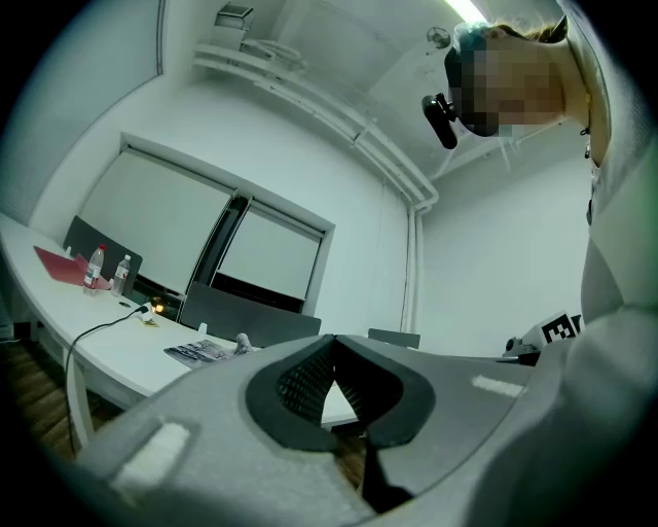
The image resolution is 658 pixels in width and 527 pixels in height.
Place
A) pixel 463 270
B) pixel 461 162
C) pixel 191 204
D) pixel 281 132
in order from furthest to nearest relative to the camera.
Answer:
pixel 461 162 > pixel 463 270 > pixel 281 132 > pixel 191 204

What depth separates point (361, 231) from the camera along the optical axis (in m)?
1.444

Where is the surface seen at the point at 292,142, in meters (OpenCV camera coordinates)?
(-0.348, -1.125, 1.242)

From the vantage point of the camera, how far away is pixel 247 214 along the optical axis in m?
1.103

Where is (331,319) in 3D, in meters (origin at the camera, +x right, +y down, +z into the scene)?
(0.017, 0.430, 1.092)

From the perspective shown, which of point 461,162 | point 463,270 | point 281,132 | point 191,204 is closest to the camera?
point 191,204

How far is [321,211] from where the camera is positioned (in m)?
1.239

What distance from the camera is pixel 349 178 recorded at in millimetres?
1528

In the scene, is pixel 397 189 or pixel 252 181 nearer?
pixel 252 181

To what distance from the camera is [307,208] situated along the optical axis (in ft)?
3.860

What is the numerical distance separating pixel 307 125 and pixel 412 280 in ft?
7.045

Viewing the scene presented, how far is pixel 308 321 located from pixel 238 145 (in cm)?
142.3

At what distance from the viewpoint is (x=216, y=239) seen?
0.980m

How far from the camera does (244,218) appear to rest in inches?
42.72

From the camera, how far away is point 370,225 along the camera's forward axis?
1535 mm

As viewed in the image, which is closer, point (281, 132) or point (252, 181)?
point (252, 181)

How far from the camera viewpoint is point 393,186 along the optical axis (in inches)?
76.18

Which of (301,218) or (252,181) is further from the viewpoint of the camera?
(301,218)

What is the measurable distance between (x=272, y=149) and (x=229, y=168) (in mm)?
427

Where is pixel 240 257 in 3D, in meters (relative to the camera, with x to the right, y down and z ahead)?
(-0.639, -0.022, 1.023)

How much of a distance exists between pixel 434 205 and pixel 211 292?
109.23 inches

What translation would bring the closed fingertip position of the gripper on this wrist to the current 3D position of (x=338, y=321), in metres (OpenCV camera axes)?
(0.064, 0.406, 1.012)

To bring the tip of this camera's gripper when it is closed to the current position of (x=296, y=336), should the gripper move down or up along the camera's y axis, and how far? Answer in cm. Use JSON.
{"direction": "down", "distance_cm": 40.0}

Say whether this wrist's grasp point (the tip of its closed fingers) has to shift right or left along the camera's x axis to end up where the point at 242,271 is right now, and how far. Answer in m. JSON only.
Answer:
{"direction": "left", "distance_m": 0.625}

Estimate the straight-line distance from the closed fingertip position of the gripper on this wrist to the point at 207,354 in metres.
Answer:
0.656

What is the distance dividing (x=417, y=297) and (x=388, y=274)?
0.496 metres

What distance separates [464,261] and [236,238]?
7.330 ft
